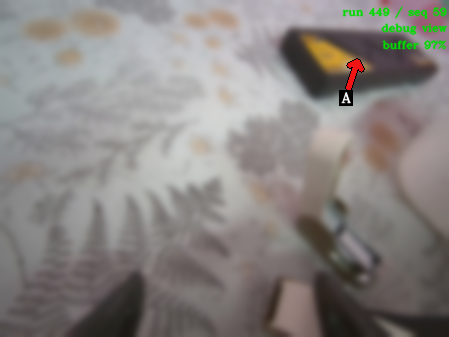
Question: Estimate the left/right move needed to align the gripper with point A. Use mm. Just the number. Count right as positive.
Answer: +158

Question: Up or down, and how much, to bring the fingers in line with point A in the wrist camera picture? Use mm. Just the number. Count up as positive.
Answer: +88

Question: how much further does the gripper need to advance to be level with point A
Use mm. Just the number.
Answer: 206

